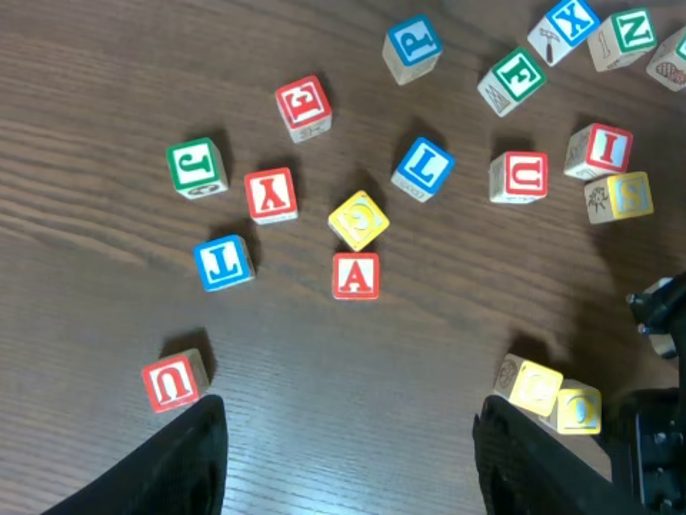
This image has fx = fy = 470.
Estimate how much forward motion is left before the fingertips draw level with the yellow block @ column 359, row 222. Tell me briefly. I'd say 0.215 m.
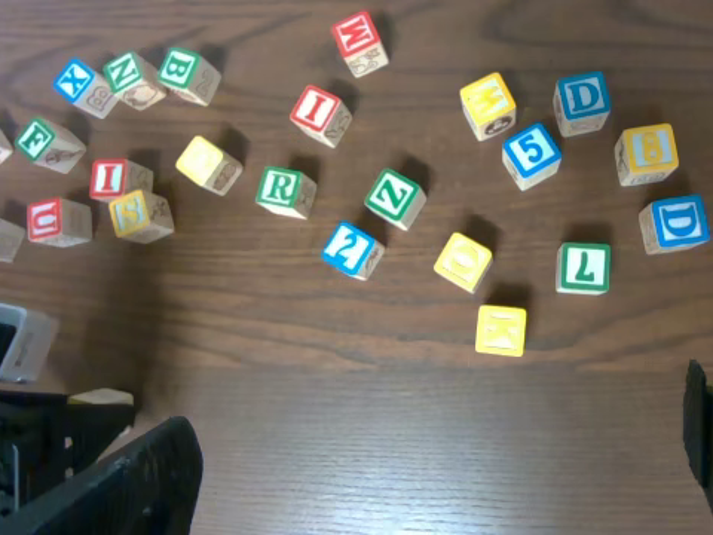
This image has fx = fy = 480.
Estimate how much forward motion is left before the fingertips draw level with the yellow block @ column 501, row 320. Tell me briefly. I'd say 0.196 m.
